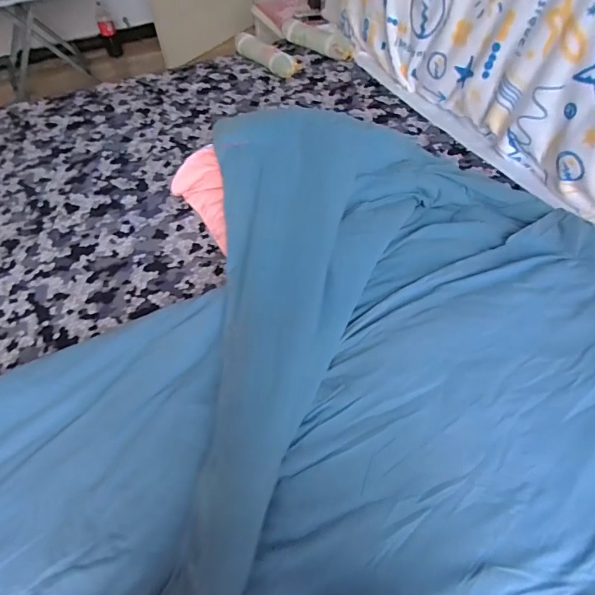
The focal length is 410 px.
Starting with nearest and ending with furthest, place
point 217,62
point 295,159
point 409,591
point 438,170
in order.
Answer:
point 409,591 → point 295,159 → point 438,170 → point 217,62

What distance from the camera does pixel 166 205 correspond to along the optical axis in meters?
1.14

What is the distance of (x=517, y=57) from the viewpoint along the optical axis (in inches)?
43.20

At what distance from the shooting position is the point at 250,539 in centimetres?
56.5

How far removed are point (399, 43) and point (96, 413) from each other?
1.51m

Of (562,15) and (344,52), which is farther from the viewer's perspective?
(344,52)

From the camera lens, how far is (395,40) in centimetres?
147.0

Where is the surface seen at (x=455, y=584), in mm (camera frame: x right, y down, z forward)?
(214, 389, 558)

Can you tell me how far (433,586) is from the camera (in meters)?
0.56

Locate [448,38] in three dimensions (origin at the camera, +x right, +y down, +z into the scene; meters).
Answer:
(0.468, -0.803, 1.273)

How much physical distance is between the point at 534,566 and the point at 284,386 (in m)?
0.44

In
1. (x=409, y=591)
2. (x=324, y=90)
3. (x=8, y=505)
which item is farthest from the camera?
(x=324, y=90)

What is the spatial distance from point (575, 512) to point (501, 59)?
112.7 cm

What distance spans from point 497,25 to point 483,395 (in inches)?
40.37

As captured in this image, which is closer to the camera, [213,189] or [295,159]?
[295,159]

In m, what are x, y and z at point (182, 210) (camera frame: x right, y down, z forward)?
(-0.316, -0.240, 1.131)

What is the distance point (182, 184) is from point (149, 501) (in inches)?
30.46

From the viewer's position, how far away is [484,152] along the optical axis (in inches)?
51.38

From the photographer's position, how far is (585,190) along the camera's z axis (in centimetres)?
104.8

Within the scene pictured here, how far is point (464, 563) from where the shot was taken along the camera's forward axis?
573 millimetres

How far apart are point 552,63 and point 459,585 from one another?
116.0 centimetres

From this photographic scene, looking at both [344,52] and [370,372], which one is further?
[344,52]

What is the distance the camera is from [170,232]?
1082 mm
